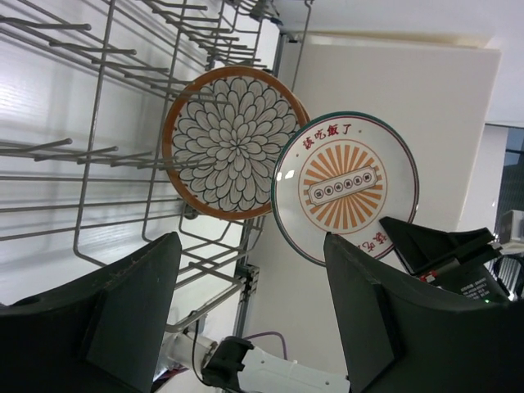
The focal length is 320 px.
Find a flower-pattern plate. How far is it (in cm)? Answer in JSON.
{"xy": [231, 142], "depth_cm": 46.0}
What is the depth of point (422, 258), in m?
0.391
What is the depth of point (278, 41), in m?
1.007
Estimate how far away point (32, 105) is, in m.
0.304
